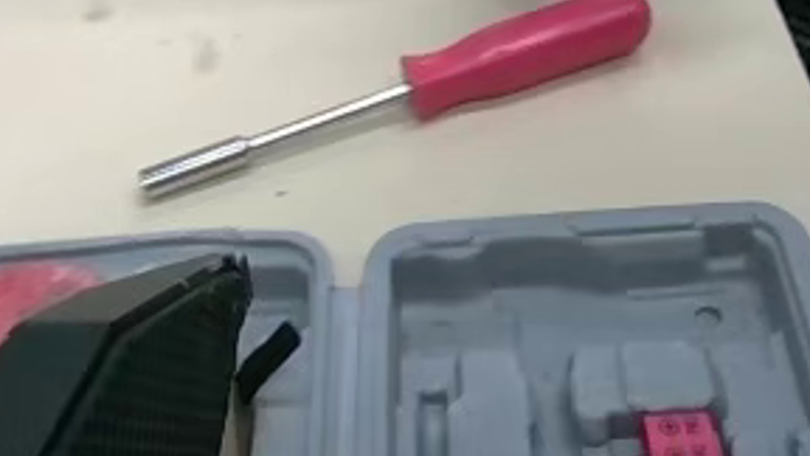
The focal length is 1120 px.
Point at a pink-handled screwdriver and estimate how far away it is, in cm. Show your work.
Position in the image: (547, 43)
Edge pixels: (139, 183), (647, 9)
Span in pixels = √((647 - 139)² + (183 - 9)²) = 537 px
True span ≈ 16.9 cm
Depth = focal length · true span / span in pixels = 1120 · 16.9 / 537 = 35.2 cm
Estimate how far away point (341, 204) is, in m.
0.337
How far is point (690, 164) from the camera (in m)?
0.343
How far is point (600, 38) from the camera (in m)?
0.363
